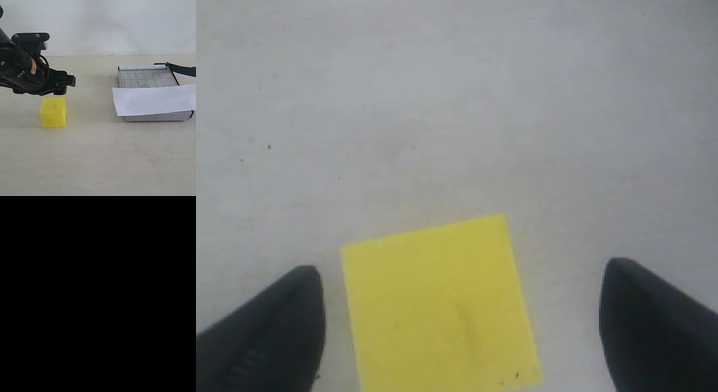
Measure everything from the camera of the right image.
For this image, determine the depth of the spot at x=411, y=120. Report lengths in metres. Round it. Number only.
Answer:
0.25
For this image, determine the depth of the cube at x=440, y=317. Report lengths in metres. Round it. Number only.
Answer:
0.17
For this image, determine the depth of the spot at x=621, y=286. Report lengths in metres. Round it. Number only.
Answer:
0.10
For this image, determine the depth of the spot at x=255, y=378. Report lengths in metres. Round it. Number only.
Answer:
0.08
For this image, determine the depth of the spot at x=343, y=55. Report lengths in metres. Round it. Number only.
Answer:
0.26
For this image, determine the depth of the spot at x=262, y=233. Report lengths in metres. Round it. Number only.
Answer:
0.23
